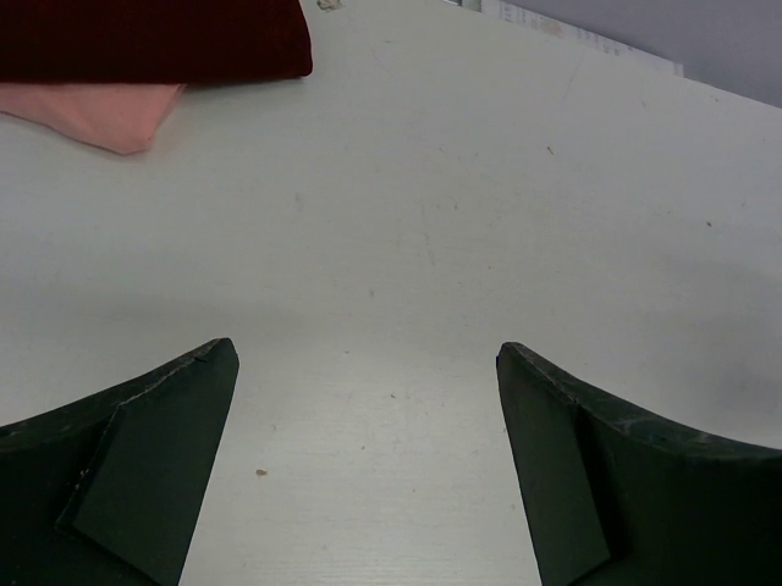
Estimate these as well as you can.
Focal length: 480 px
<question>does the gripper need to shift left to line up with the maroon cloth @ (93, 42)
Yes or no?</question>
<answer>Yes</answer>
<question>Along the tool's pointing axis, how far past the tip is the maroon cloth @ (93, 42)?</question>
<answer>271 millimetres</answer>
